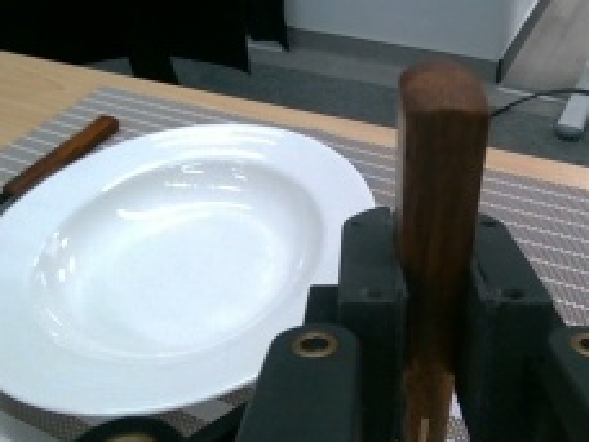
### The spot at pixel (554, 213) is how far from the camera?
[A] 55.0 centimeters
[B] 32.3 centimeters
[B] 32.3 centimeters

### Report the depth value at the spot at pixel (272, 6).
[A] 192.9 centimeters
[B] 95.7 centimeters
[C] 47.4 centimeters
[A] 192.9 centimeters

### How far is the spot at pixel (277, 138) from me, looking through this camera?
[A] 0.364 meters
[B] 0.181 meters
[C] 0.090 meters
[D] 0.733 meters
[A] 0.364 meters

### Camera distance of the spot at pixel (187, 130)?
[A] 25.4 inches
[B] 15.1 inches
[B] 15.1 inches

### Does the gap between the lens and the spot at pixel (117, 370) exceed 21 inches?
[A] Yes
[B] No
[B] No

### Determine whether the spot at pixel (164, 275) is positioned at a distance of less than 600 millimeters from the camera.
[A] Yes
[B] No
[A] Yes

